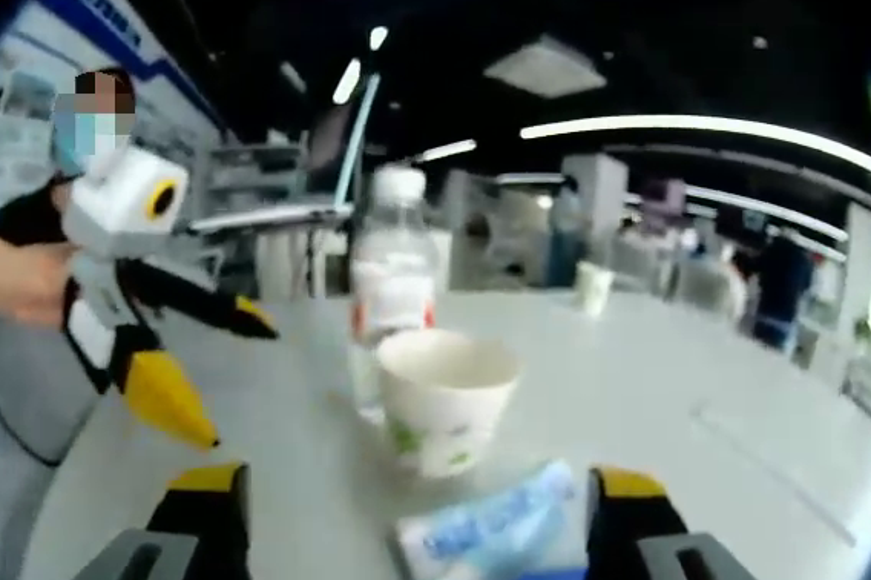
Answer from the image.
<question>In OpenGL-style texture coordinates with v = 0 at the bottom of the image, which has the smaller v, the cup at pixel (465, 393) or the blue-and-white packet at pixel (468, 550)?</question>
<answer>The blue-and-white packet</answer>
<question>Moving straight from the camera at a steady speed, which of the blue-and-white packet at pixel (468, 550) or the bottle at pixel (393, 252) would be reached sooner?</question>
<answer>The blue-and-white packet</answer>
